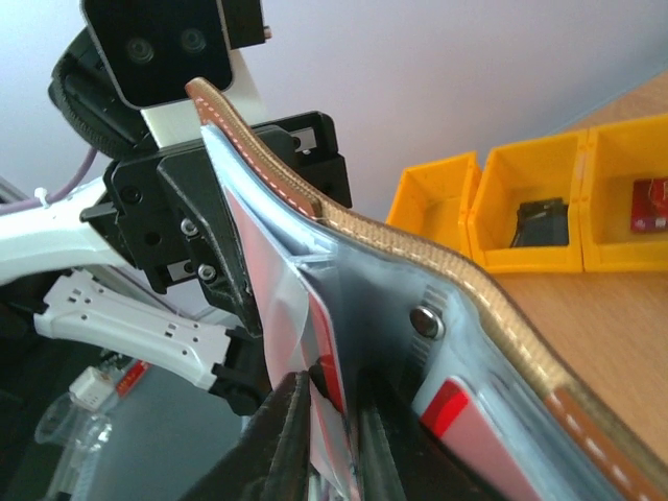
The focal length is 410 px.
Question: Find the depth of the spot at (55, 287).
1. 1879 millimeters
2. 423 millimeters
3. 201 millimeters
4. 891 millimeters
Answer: 2. 423 millimeters

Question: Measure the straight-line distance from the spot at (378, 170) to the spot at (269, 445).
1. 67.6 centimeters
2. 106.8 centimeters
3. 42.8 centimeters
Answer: 1. 67.6 centimeters

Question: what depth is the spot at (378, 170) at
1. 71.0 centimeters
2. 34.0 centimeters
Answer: 1. 71.0 centimeters

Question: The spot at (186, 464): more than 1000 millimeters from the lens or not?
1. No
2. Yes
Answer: 1. No

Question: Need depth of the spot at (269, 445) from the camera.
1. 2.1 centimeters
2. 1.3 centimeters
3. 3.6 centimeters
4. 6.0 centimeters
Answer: 4. 6.0 centimeters

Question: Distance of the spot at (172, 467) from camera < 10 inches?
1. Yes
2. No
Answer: 2. No

